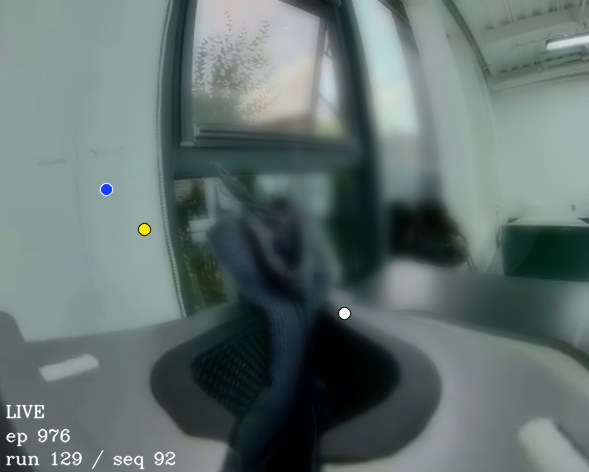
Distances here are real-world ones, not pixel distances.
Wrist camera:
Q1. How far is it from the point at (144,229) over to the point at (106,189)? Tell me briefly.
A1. About 0.066 m.

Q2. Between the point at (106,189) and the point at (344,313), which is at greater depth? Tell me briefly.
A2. the point at (106,189)

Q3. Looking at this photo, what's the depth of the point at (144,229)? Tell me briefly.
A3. It's about 0.229 m away.

